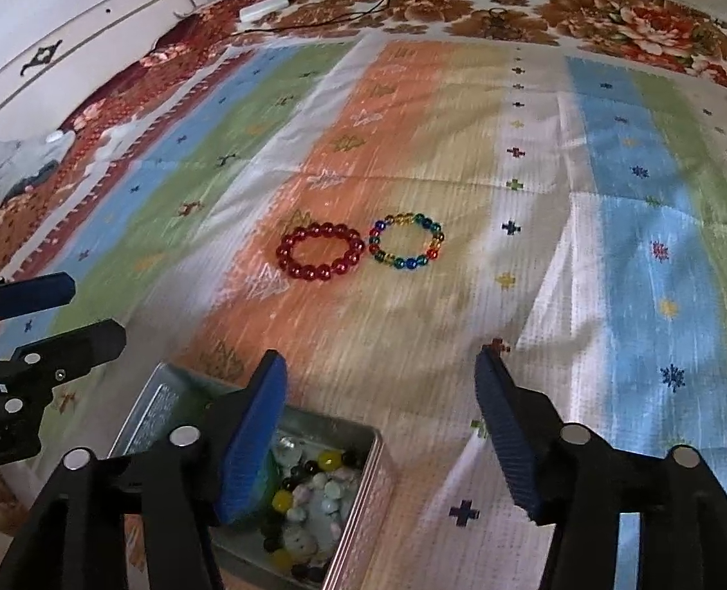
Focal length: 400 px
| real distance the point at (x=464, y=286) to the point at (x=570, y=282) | 3.4 inches. |
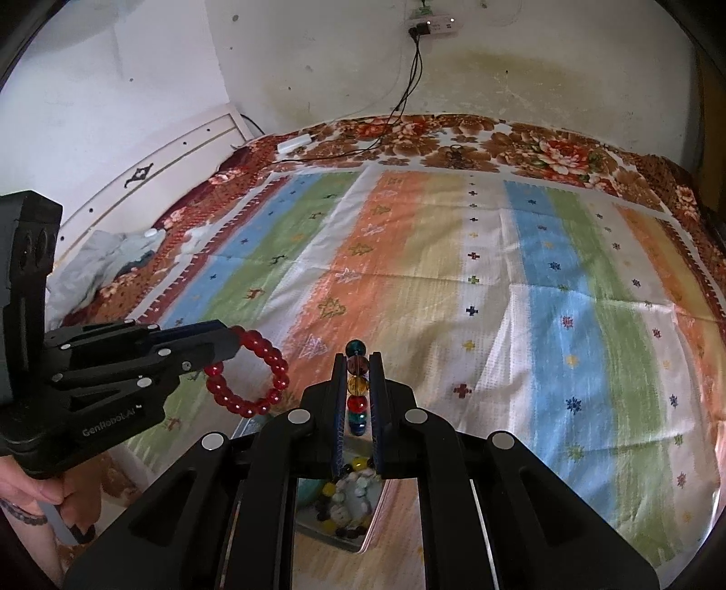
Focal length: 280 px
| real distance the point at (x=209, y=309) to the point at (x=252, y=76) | 46.1 inches. |
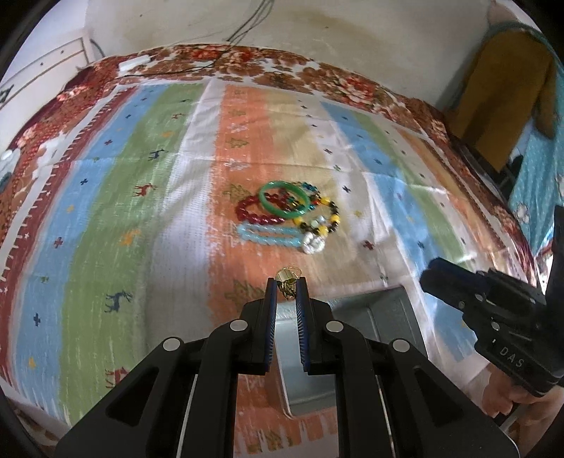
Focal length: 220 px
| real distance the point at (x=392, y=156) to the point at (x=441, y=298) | 21.2 inches. |
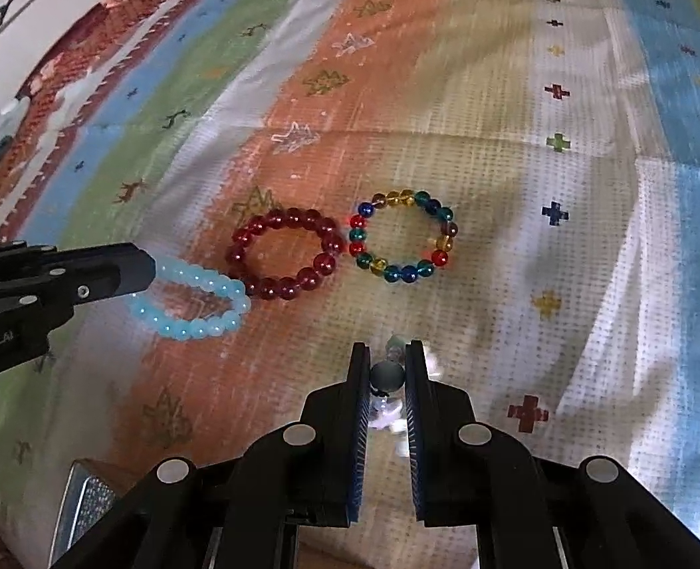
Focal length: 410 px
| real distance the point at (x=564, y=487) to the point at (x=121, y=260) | 6.8 inches. |
